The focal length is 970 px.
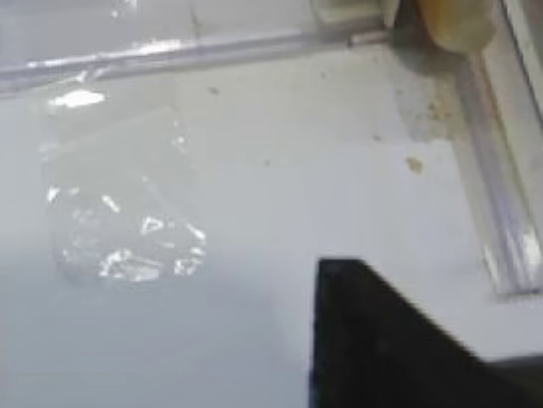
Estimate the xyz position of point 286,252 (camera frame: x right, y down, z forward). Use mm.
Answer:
(4, 14, 284)

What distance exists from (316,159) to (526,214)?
0.061 m

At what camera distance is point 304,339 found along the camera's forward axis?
27.7 cm

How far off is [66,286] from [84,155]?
4.0 cm

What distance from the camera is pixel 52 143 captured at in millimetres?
290

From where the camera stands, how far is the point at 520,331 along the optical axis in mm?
282

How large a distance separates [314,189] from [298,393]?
2.31 inches

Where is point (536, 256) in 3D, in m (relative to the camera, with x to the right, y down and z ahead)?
(0.073, 0.014, 0.289)

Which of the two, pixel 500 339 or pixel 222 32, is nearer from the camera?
pixel 500 339

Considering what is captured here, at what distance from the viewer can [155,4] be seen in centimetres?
30.8

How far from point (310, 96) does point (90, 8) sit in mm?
77

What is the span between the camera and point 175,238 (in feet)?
0.928

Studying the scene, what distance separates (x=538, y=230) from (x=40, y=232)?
14.2 centimetres

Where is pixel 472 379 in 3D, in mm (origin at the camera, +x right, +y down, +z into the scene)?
(17, 15, 92)

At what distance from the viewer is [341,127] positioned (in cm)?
29.8

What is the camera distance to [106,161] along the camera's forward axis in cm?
28.9

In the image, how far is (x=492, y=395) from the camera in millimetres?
89

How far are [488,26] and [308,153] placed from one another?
0.211 ft

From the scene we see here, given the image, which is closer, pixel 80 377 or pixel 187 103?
pixel 80 377

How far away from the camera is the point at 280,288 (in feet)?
0.920
